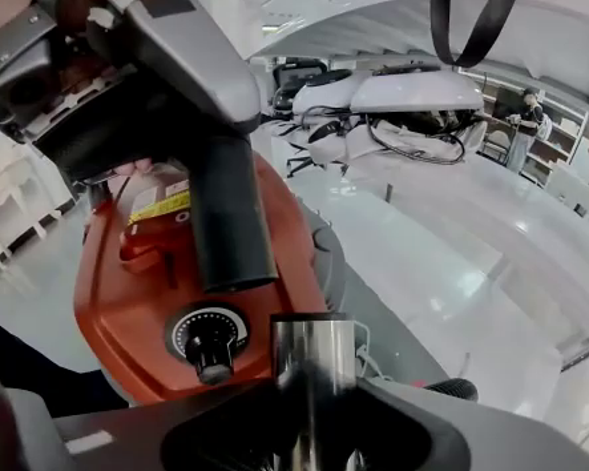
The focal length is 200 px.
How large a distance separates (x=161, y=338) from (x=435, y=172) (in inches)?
19.62

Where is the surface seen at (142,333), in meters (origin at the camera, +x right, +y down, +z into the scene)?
(-0.082, 0.048, 0.086)

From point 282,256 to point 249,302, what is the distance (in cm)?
3.3

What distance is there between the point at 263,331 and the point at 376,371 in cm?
40.2

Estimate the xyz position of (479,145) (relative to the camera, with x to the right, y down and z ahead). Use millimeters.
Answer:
(526, -294, 447)

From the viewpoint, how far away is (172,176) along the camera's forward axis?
0.566ft

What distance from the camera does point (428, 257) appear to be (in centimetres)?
80.7

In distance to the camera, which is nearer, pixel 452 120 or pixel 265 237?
pixel 265 237

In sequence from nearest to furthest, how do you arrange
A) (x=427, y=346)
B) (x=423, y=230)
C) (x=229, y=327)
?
(x=229, y=327)
(x=427, y=346)
(x=423, y=230)

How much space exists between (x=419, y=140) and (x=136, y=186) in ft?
1.784

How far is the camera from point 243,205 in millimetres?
85

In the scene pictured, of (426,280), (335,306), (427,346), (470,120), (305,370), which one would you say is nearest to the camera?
(305,370)

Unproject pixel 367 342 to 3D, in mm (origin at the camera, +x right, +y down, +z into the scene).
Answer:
(175, 254, 415)

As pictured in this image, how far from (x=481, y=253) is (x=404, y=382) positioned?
2.895 ft

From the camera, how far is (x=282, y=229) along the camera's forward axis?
12.7 cm

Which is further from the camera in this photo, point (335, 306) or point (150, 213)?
point (335, 306)

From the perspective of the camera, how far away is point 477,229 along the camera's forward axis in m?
0.267

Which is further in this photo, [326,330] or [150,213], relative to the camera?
[150,213]

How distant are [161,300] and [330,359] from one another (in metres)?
0.086

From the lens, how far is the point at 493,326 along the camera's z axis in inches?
18.92

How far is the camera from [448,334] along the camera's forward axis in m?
0.497

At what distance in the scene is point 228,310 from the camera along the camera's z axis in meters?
0.101

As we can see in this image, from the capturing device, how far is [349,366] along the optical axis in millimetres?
73
